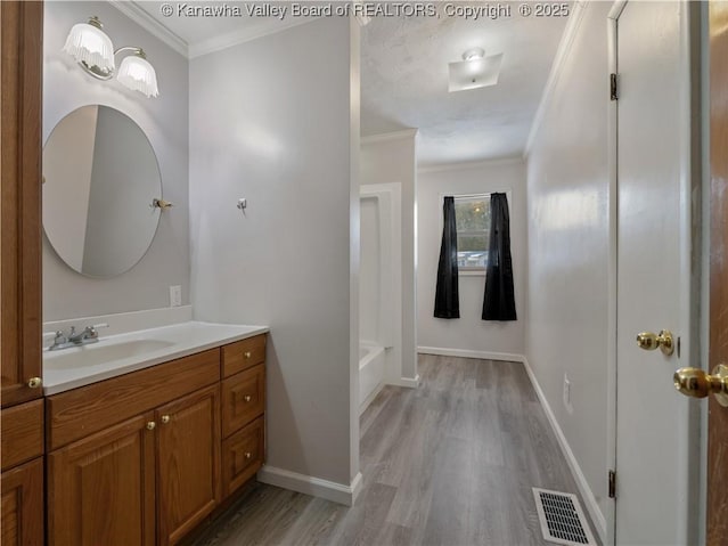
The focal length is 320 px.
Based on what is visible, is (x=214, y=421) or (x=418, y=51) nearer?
(x=214, y=421)

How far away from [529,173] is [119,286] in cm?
379

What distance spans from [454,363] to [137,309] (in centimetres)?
341

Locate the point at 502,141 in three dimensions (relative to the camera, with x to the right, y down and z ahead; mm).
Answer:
(1502, -1413, 3408)

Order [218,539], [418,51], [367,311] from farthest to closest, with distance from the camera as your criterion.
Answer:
1. [367,311]
2. [418,51]
3. [218,539]

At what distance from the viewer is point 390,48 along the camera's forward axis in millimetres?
1911

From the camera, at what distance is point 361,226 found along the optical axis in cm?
333

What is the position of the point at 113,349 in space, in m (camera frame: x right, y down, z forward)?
(-1.12, 0.34, 1.42)

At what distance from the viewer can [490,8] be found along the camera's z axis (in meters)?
1.62

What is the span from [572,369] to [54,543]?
89.2 inches

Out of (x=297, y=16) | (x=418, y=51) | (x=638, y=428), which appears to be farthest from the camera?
(x=418, y=51)

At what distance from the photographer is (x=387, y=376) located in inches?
126

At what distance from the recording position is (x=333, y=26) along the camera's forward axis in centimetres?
160

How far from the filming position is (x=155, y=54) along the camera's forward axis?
178 cm

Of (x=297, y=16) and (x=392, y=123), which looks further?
(x=392, y=123)

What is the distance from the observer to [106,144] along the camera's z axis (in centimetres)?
155

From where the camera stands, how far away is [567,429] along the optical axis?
6.27 feet

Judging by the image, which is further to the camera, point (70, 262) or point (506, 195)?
point (506, 195)

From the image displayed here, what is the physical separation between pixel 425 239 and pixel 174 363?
3.66m

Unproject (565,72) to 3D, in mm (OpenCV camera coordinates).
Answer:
(1216, -1208, 1902)

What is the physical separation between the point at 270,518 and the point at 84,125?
2014 mm

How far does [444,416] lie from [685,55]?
2.43 metres

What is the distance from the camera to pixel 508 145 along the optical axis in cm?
351
